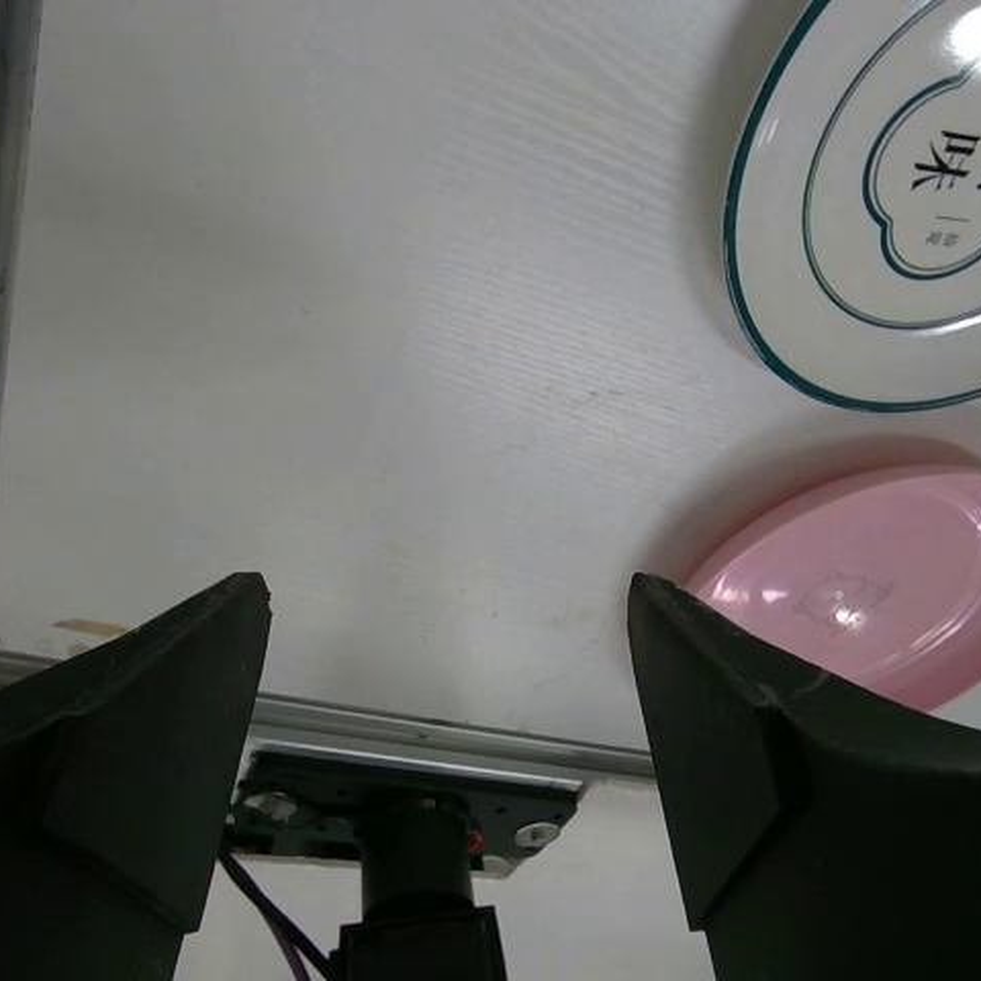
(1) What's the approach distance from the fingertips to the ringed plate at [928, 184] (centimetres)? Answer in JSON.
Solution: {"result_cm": 16.2}
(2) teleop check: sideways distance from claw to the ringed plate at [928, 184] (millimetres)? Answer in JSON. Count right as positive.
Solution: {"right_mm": 155}
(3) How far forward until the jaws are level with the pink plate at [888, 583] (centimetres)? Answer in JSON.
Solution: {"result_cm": 13.6}
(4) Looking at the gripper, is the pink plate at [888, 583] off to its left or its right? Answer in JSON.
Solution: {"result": "right"}
